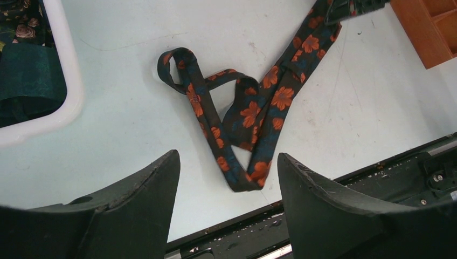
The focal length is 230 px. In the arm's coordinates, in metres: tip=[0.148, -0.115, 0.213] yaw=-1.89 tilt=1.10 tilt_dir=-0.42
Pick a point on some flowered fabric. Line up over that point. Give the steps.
Flowered fabric: pixel (249, 128)
Spot straight below the gripper: (200, 170)
Gap right in the picture: about 0.071 m
Gap up in the picture: about 0.065 m
Picture right, in the arm's axes = (cos(yaw), sin(yaw)) = (cos(-1.89), sin(-1.89)) = (-0.314, -0.949)
Picture up, in the arm's axes = (-sin(yaw), cos(yaw)) = (0.949, -0.314)
Move = gap right * picture right + gap up * picture up = 0.071 * (-0.314, -0.949) + 0.065 * (0.949, -0.314) = (0.039, -0.088) m
Goal = tip + move = (0.148, -0.115) + (0.039, -0.088) = (0.187, -0.203) m
Length of the move = sqrt(0.039^2 + (-0.088)^2) = 0.096 m
Already lined up (within 0.02 m)? 0.096 >= 0.02, so no
